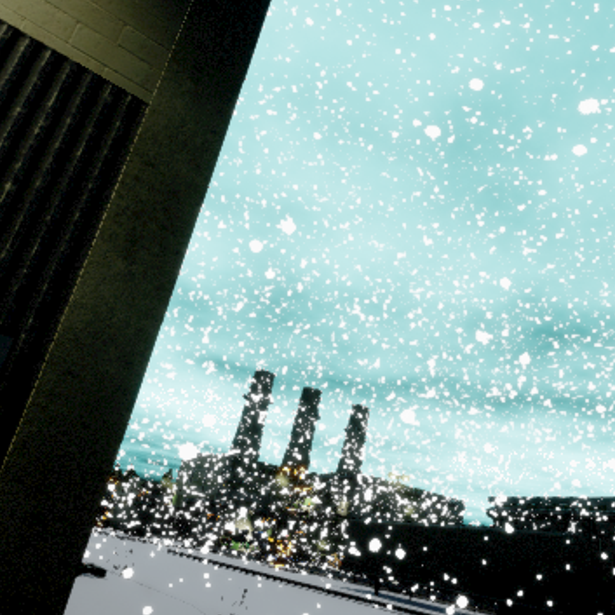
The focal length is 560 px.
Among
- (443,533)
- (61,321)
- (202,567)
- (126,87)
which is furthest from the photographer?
(202,567)

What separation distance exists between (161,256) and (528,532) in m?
19.7

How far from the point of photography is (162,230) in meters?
5.35

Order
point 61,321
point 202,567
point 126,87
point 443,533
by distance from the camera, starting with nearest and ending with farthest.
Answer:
1. point 61,321
2. point 126,87
3. point 443,533
4. point 202,567

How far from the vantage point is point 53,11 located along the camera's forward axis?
5640 mm

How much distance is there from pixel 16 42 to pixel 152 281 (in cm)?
225

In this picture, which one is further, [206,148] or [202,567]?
[202,567]

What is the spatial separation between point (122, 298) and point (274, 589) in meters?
23.1

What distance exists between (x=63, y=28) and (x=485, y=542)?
2214 cm

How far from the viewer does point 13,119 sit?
5.22 meters

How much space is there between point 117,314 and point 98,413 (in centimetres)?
83

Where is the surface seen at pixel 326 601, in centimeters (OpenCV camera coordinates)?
(89, 1225, 2220)

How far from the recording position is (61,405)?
4578 millimetres

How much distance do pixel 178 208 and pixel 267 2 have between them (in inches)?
110

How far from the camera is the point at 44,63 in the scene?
5.47m

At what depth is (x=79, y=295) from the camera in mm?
4863

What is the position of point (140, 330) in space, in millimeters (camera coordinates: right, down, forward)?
(-1344, 226, 5009)

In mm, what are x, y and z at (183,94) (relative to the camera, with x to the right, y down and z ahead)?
(-1095, -1980, 5824)

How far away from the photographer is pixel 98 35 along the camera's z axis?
5.79 metres

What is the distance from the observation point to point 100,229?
5092 mm

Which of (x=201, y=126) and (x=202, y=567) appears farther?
(x=202, y=567)

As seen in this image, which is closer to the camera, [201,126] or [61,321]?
[61,321]

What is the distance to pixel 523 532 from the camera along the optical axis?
65.3 ft
